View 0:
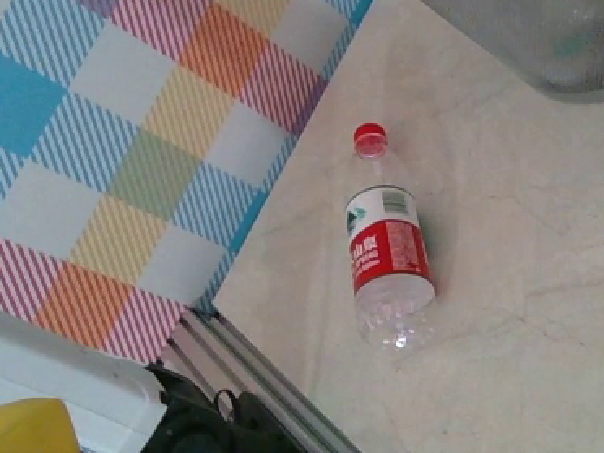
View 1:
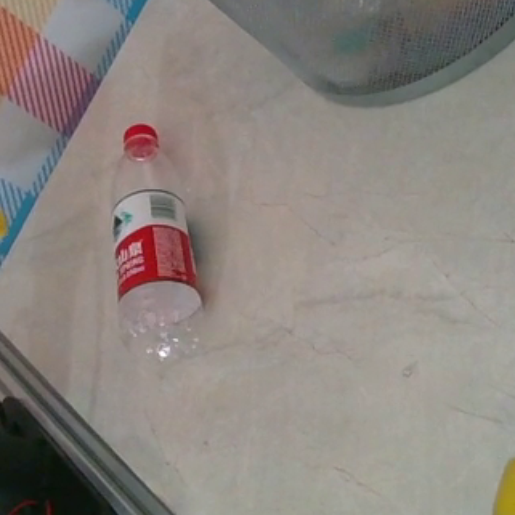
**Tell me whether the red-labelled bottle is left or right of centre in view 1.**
left

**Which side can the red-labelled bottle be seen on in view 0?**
right

